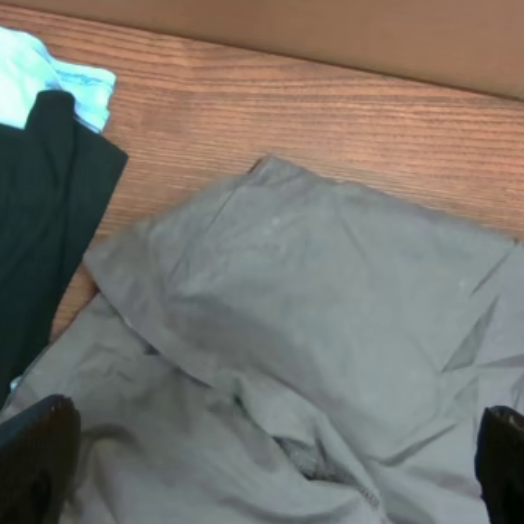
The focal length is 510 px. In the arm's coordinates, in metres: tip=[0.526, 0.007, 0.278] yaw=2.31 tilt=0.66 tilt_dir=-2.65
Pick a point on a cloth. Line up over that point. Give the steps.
Cloth: at (316, 316)
Going straight down, the gripper lands at: (209, 360)
Gap right in the picture ≈ 0.078 m
Gap up in the picture ≈ 0.030 m
Picture right, in the arm's axes = (cos(yaw), sin(yaw)) = (cos(2.31), sin(2.31)) = (-0.674, 0.739)
Picture up, in the arm's axes = (-sin(yaw), cos(yaw)) = (-0.739, -0.674)
Move = gap right * picture right + gap up * picture up = 0.078 * (-0.674, 0.739) + 0.030 * (-0.739, -0.674) = (-0.075, 0.037) m
Target = tip + move = (0.526, 0.007) + (-0.075, 0.037) = (0.451, 0.044) m
Length of the move = sqrt((-0.075)^2 + 0.037^2) = 0.084 m
Lined up before moving (within 0.02 m)? 0.084 >= 0.02, so no
